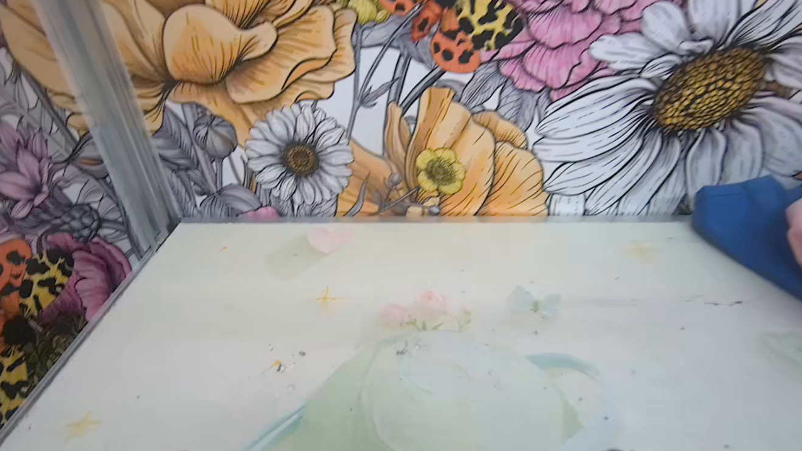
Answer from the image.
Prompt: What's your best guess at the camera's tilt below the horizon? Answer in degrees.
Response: About 33°

